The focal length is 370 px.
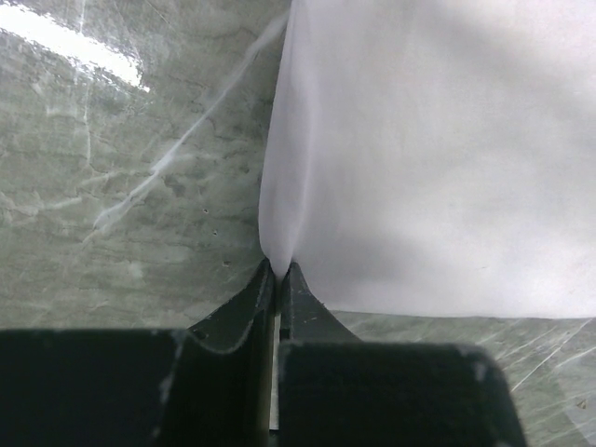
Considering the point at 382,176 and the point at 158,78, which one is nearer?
the point at 158,78

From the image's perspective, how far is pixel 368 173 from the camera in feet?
0.430

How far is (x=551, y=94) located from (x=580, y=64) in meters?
0.011

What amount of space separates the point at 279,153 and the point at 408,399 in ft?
0.338

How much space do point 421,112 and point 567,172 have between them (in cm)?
7.0

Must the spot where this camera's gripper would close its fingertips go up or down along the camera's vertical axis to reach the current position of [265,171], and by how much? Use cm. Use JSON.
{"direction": "up", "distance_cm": 3.7}

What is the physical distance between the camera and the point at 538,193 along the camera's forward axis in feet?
0.479

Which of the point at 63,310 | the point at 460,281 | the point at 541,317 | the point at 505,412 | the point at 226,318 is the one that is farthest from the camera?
the point at 541,317

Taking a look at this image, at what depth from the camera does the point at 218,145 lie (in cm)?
11.9

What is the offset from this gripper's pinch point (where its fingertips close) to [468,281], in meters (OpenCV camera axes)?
(0.085, 0.008, 0.018)

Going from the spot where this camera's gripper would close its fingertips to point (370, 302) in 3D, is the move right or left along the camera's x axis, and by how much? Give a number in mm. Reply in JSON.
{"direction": "right", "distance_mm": 40}

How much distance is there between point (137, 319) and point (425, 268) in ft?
0.415

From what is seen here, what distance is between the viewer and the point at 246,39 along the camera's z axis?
103 mm

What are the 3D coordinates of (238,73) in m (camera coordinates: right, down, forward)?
(-0.017, -0.045, 0.108)

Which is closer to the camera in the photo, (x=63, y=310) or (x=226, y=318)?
(x=226, y=318)

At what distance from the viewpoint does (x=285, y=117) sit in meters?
0.117

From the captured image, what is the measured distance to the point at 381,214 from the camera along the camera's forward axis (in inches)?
5.57

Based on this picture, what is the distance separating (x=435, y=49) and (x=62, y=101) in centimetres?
11.1

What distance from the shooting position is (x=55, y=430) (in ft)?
0.093

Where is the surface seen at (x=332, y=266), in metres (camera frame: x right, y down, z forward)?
(0.015, 0.017, 0.154)

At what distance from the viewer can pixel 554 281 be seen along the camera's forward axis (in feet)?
0.567

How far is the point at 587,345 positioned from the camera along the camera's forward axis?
241mm

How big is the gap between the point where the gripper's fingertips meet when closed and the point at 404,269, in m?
0.054

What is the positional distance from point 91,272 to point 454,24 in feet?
0.491

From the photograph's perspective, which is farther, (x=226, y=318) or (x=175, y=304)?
(x=175, y=304)

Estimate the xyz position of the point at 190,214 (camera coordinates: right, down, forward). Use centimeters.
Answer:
(-3.8, -0.4, 13.1)

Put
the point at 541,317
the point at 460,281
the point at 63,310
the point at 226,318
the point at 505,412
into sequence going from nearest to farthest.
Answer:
the point at 505,412
the point at 226,318
the point at 63,310
the point at 460,281
the point at 541,317
